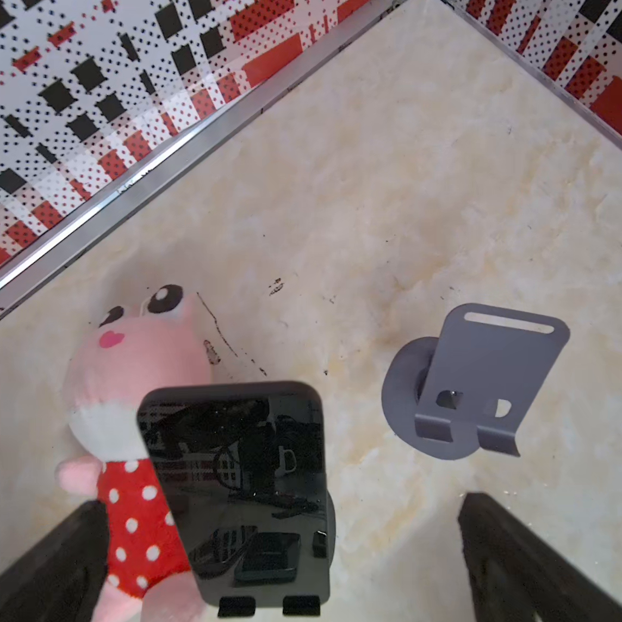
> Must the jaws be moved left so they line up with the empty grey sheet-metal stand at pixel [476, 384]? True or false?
false
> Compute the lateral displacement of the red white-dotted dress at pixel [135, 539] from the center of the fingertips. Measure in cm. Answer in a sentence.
The arm's lateral step to align the jaws with the red white-dotted dress at pixel [135, 539] is 8.8 centimetres left.
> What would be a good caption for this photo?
A pink plush toy lies on a marbled surface near a dark glossy device and a grey stand.
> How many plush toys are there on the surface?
There is one plush toy.
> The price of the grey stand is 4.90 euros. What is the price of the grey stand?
4.90 euros
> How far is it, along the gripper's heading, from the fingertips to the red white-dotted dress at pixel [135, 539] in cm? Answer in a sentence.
Along the tool axis, the red white-dotted dress at pixel [135, 539] sits beyond the tool tip by 7.8 centimetres.
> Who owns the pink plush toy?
The photo can't show that.
